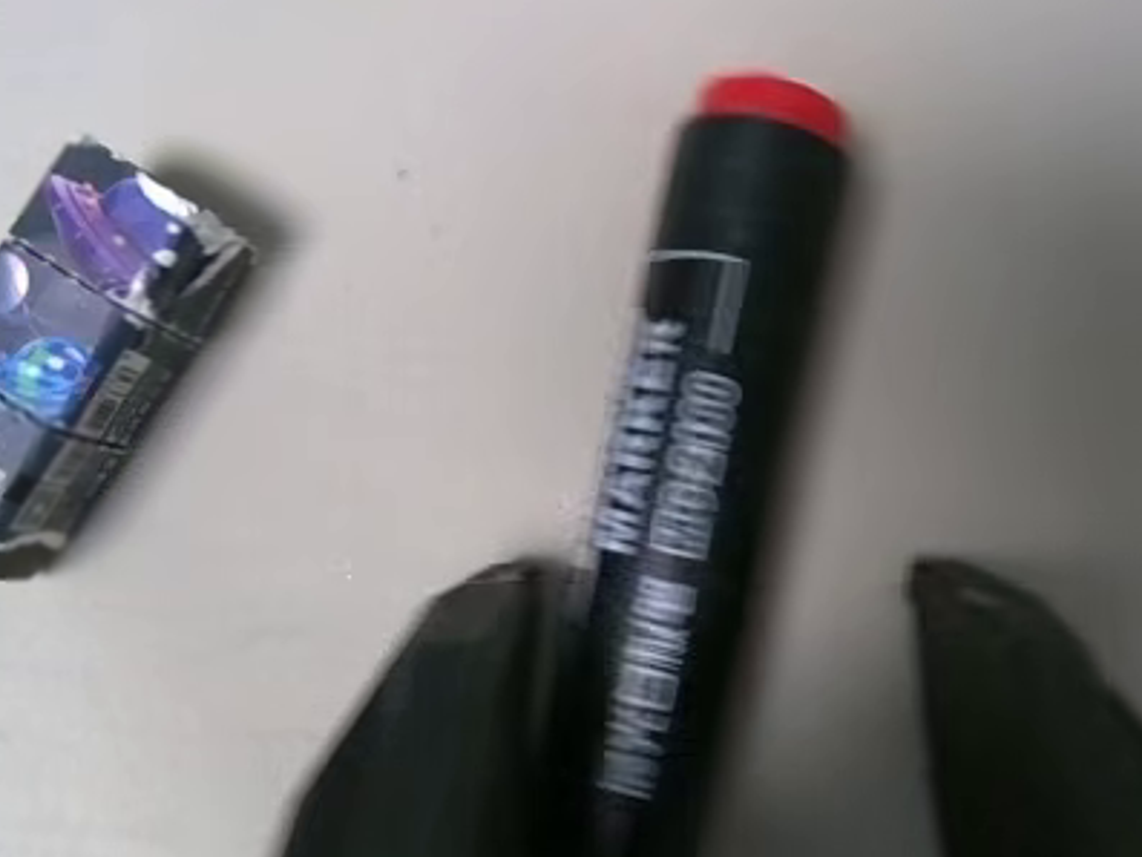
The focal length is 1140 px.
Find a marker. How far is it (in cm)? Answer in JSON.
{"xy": [760, 150], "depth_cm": 11.3}
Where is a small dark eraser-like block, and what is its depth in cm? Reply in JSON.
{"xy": [27, 406], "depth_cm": 10.9}
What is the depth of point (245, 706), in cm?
12.4
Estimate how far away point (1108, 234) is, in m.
0.124
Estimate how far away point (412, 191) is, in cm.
12.4
